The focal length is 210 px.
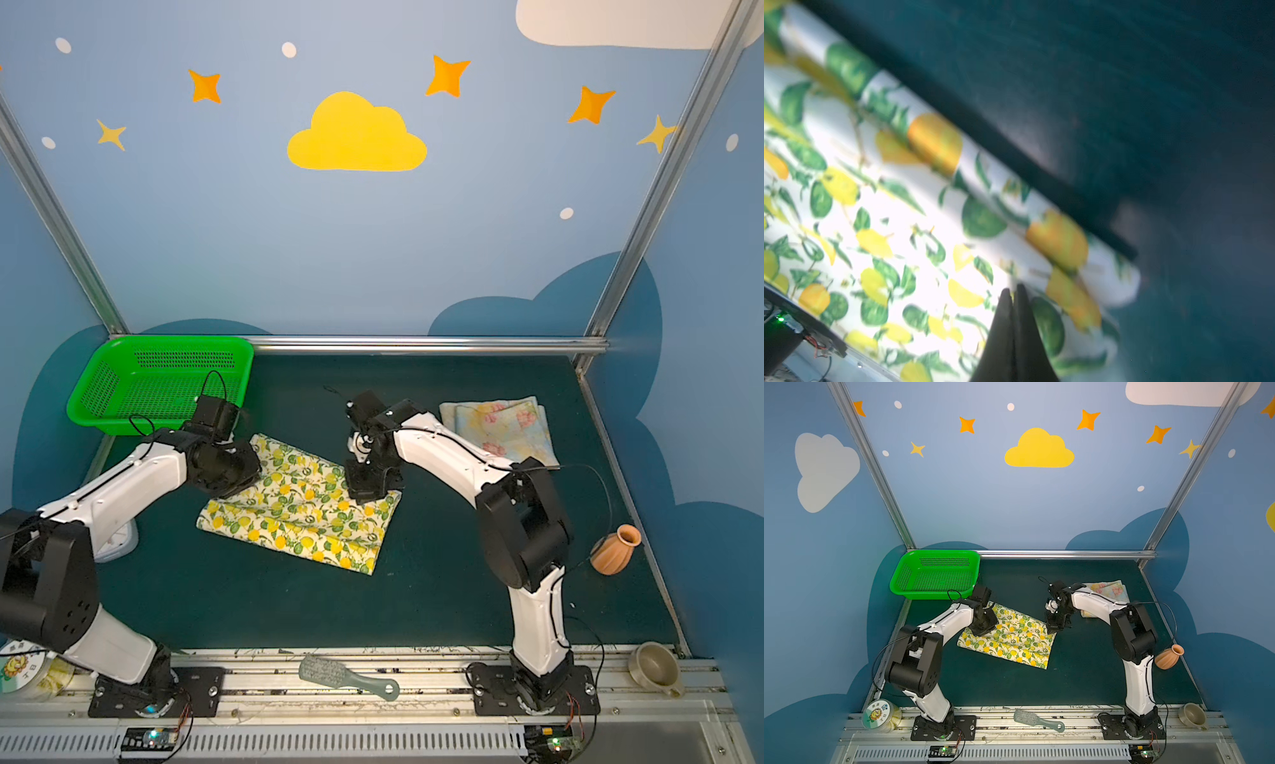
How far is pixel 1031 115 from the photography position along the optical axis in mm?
69

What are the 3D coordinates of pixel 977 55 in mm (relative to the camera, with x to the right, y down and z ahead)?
(-13, -39, 65)

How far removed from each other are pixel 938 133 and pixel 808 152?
3.17 inches

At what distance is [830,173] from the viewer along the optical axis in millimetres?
103

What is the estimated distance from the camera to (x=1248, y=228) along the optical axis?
0.220 ft

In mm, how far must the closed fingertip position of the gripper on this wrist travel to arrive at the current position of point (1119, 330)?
53

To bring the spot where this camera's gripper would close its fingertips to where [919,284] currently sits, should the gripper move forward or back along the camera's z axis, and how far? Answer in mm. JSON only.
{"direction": "forward", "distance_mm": 28}

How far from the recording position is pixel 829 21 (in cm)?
7.2

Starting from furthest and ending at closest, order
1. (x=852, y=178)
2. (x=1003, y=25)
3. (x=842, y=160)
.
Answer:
(x=852, y=178) > (x=842, y=160) > (x=1003, y=25)

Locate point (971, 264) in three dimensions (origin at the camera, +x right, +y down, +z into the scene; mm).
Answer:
(-23, 33, 102)

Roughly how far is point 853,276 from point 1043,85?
0.169 m

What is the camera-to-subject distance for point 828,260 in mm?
144

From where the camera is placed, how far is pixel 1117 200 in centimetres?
7.5

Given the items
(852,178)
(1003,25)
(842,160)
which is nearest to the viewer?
(1003,25)

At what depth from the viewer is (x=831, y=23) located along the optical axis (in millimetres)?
72

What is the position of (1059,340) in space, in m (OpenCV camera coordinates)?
(0.016, 0.058, 0.092)

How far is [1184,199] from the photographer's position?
0.068m

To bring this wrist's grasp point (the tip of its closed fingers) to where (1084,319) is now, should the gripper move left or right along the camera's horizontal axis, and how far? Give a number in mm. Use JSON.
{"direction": "right", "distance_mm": 31}

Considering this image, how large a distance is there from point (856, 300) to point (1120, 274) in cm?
18.2

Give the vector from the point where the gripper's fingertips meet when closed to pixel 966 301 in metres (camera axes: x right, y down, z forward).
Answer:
(-0.023, 0.008, 0.020)

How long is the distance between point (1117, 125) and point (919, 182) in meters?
0.068

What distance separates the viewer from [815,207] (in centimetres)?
12.1

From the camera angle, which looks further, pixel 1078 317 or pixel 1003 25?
pixel 1078 317

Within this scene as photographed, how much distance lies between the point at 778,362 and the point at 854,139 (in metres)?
0.455

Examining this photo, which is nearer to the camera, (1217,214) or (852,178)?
(1217,214)

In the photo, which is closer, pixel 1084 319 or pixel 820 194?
pixel 1084 319
